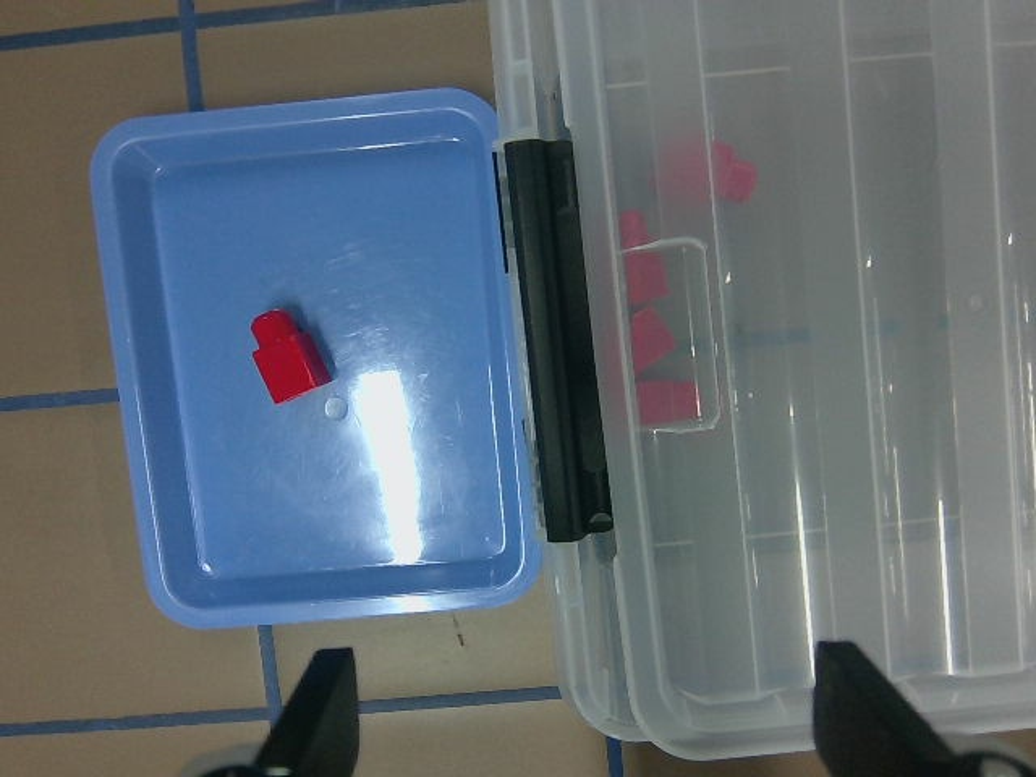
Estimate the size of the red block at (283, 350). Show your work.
Real size ≈ 5.8 cm
Edges: (264, 313), (304, 392)
Apparent size = √((304 − 264)² + (392 − 313)²) = 89 px
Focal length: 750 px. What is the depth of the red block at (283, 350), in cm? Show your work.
Depth = focal length × real size / apparent size = 750 × 5.8 / 89 = 48.9 cm
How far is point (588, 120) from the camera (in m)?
0.325
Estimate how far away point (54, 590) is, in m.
0.533
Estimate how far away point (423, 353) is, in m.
0.508
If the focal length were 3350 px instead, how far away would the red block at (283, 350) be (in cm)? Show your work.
Depth = focal length × real size / apparent size = 3350 × 5.8 / 89 = 218.3 cm
